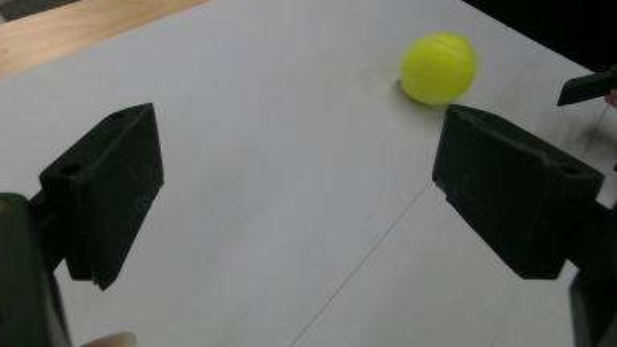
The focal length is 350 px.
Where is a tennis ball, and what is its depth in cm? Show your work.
Position in the image: (437, 65)
Endpoints: (438, 34), (438, 103)
Span in pixels = 103 − 34 = 69 px
Real span ≈ 6.1 cm
Distance = focal length × real span ÷ span in pixels = 350 × 6.1 ÷ 69 = 30.9 cm
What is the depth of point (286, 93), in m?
0.32
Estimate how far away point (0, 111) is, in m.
0.26
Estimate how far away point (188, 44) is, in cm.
34.2
